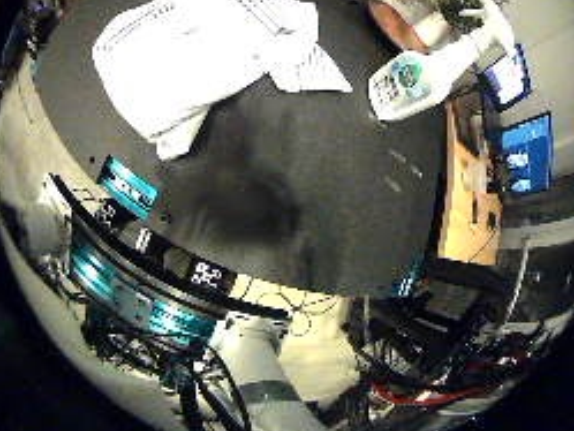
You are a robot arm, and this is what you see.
Prompt: Of the dark round table at (305,180) and the surface at (194,217), which lies nearer to the camera?
Response: the surface at (194,217)

Prompt: Distance of the white cloth at (213,42) relative to the dark round table at (305,180) in meters? No need to be exact.
Response: 0.25 meters

Prompt: What's the depth to the white cloth at (213,42) in meters? No need to be exact.
Response: 0.15 meters

Prompt: How far is the white spray bottle at (425,72) from where the picture was taken in meters? No need to be exact.
Response: 0.14 meters

